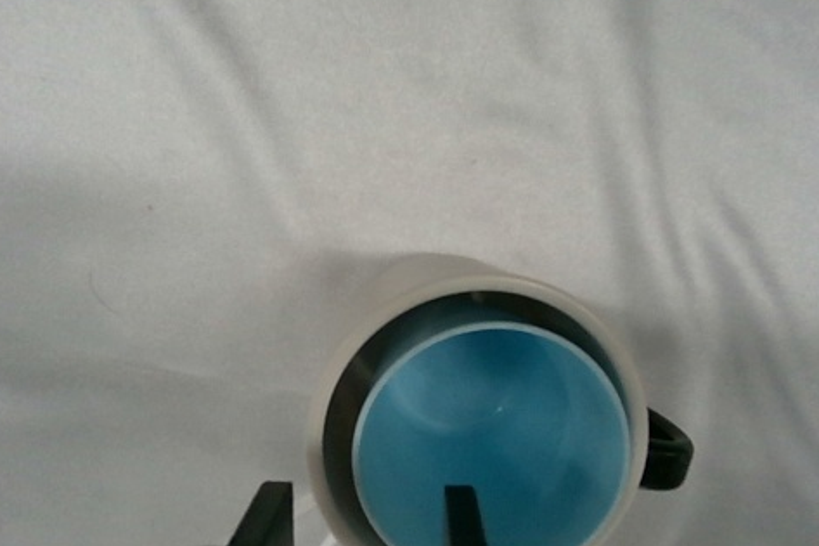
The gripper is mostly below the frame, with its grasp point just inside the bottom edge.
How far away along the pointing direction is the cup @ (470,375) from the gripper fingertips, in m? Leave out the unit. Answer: 0.096
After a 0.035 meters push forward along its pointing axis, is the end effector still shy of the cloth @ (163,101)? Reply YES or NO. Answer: YES.
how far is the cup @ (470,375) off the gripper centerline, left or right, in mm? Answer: right by 34
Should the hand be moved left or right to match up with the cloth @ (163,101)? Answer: left
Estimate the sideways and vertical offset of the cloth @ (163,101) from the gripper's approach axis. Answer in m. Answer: left by 0.079; up by 0.122
